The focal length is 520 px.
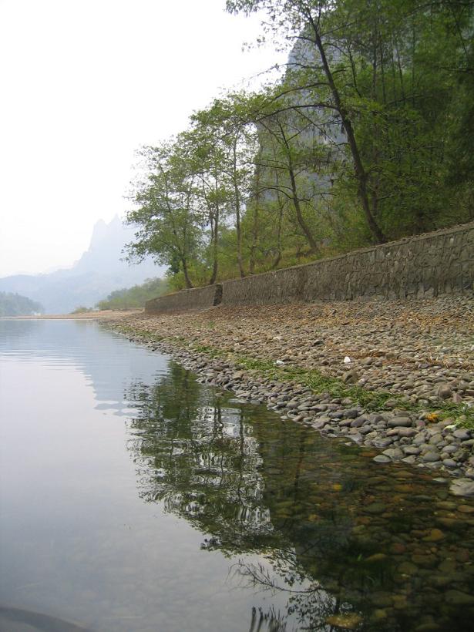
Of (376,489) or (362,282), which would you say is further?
(362,282)

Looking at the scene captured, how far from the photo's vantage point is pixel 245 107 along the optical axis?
18953 millimetres

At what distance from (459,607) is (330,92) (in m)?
18.2

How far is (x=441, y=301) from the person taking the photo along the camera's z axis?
11430 millimetres

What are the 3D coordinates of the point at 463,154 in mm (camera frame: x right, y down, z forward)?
(6321, -4504, 14625)

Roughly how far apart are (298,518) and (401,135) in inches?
632

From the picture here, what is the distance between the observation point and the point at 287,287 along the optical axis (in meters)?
20.4

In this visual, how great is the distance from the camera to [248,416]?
6203 mm

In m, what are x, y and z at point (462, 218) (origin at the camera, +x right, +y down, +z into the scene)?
(7.04, -3.05, 16.41)

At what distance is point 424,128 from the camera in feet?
61.8

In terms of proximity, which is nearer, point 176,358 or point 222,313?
point 176,358

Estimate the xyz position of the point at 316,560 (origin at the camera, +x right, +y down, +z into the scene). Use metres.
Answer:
(0.41, 1.27, 2.71)

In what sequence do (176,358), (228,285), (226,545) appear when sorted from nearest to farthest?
1. (226,545)
2. (176,358)
3. (228,285)

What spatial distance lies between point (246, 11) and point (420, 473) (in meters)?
17.0

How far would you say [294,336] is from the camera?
1180cm

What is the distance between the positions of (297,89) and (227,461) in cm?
1597

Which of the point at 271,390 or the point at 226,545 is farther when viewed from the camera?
the point at 271,390

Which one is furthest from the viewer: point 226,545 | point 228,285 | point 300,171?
point 228,285

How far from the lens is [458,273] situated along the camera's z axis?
1150 cm

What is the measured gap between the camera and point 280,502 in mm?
3535

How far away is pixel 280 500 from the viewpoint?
356cm

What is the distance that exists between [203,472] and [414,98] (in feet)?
61.8

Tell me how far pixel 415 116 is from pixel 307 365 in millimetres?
11942
